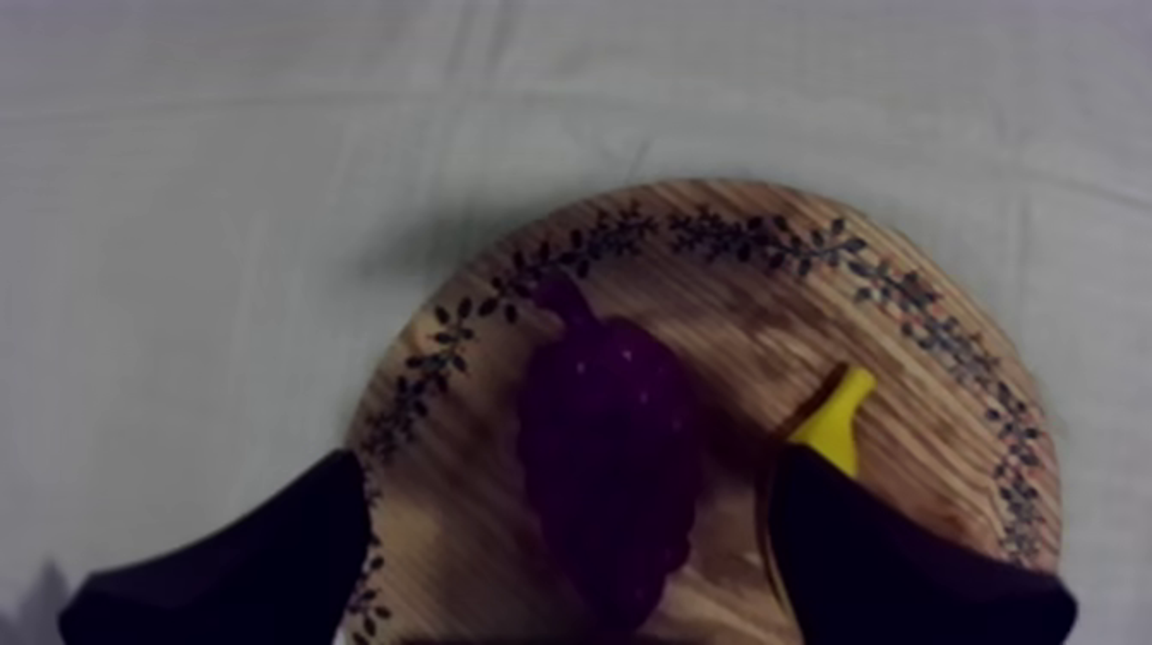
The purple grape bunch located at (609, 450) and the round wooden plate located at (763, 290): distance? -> 8.8 cm or so.
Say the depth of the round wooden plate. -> 24.9 cm from the camera.
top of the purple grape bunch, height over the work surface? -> It reaches 4.8 cm.
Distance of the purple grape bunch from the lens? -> Roughly 21.0 cm from the viewpoint.
